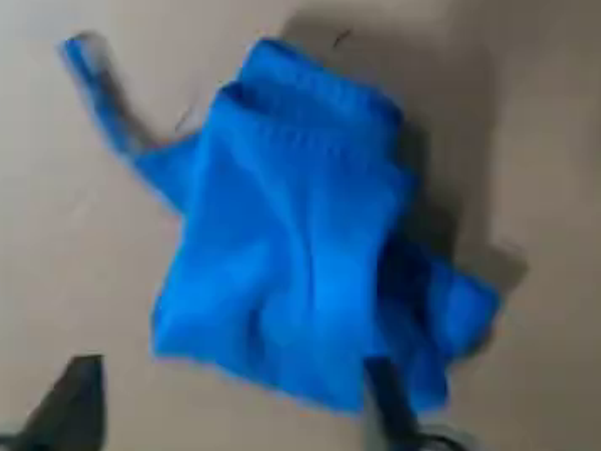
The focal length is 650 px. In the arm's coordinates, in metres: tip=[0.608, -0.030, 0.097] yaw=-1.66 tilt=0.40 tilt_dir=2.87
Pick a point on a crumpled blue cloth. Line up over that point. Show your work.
Crumpled blue cloth: at (305, 241)
Where the gripper would land: (258, 233)
Error right in the image ≈ 0.015 m
Error up in the image ≈ 0.001 m
Image right, in the arm's axes = (cos(yaw), sin(yaw)) = (cos(-1.66), sin(-1.66)) = (-0.089, -0.996)
Image up, in the arm's axes = (-sin(yaw), cos(yaw)) = (0.996, -0.089)
Move = error right × image right + error up × image up = 0.015 × (-0.089, -0.996) + 0.001 × (0.996, -0.089) = (0.000, -0.015) m
Goal = tip + move = (0.608, -0.030) + (0.000, -0.015) = (0.608, -0.045) m
Distance to move = √(0.000² + (-0.015)²) = 0.015 m
Lined up already (within 0.02 m)? 0.015 < 0.02, so yes
